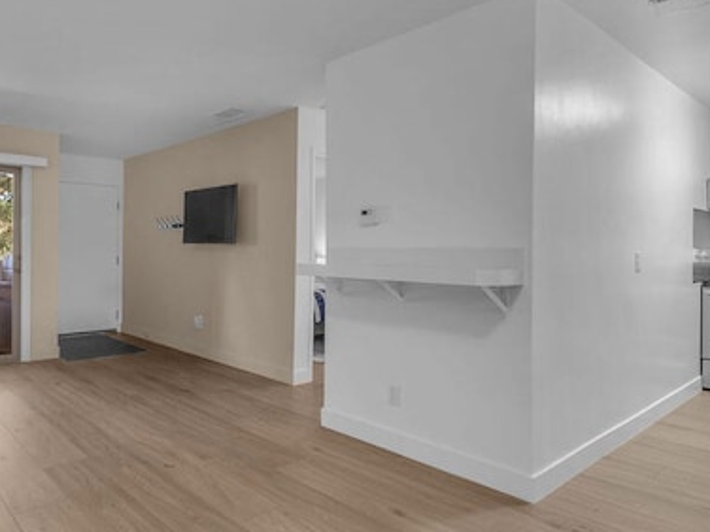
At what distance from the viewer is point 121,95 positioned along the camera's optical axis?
13.7 feet

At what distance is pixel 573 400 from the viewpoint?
118 inches

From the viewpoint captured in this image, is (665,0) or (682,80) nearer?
(665,0)

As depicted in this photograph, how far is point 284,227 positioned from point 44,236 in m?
2.51

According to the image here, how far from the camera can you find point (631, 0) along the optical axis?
2874 mm

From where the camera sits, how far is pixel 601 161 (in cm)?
326

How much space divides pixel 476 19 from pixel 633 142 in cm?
145

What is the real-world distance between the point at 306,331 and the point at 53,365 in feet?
8.27

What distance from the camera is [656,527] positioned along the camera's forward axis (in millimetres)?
2531

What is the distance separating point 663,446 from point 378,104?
2649mm

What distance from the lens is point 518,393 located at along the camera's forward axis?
8.91 ft

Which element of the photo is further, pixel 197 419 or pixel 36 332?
pixel 36 332

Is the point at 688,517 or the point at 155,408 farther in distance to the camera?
the point at 155,408

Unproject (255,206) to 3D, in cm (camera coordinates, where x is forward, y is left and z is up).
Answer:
(501, 95, 56)

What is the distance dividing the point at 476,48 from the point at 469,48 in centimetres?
5

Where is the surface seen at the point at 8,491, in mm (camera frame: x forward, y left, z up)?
(2389, 1640, -1067)

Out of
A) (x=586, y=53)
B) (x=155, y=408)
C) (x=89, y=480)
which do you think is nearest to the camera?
(x=89, y=480)

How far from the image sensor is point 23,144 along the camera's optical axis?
4969mm

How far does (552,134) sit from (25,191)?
4712 millimetres

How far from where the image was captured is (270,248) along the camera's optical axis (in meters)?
4.87

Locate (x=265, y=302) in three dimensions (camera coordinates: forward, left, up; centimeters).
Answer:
(493, 85, -34)

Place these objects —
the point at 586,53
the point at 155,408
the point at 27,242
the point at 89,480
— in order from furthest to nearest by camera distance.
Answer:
the point at 27,242 → the point at 155,408 → the point at 586,53 → the point at 89,480

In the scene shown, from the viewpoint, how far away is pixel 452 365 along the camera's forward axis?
9.71ft
